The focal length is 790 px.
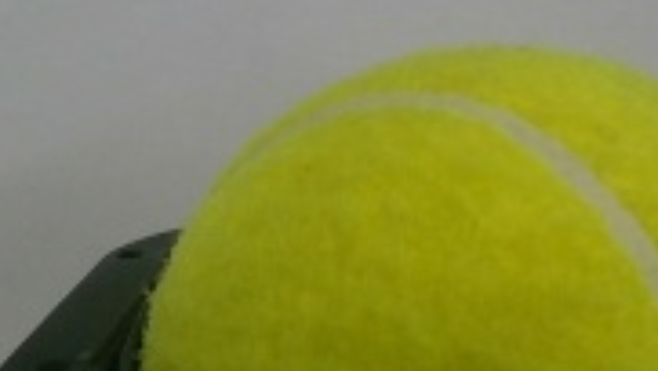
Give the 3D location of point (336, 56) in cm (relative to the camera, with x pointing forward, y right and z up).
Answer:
(18.4, 0.2, 2.9)

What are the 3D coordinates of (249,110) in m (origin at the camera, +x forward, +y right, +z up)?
(0.173, -0.017, 0.015)

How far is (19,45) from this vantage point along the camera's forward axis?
0.566 feet

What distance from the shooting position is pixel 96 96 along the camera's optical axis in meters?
0.169

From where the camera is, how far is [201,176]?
16.4 cm

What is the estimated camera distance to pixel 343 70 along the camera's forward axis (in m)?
0.182

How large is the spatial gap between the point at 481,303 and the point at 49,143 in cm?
13.1

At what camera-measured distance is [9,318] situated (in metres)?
0.144

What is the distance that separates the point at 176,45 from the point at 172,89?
0.45 inches

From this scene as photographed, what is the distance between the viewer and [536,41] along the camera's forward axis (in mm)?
195

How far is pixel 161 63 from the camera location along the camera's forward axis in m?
0.176

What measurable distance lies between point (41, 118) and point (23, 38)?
20 mm

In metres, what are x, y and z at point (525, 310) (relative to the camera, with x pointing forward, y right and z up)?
(0.049, 0.013, -0.008)

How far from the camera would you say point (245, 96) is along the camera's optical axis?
175 millimetres

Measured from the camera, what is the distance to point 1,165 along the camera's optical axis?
0.159m
